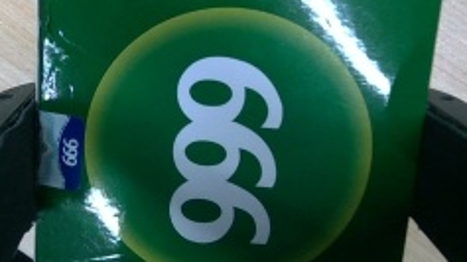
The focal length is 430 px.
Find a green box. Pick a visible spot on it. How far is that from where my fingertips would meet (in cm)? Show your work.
Where the fingertips would meet: pixel (212, 101), depth ≈ 11.2 cm
Green box: pixel (239, 32), depth ≈ 7.2 cm
Ahead = object depth − fingertip depth = 7.2 − 11.2 = -4.0 cm
Right of the fingertips ≈ 0.1 cm
Down from the fingertips ≈ -1.4 cm
Total distance = √(ahead² + right² + down²) = √((-4.0)² + 0.1² + (-1.4)²) = 4.2 cm
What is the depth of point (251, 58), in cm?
7.3
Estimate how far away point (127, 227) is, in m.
0.080
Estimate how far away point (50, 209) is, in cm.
8.0
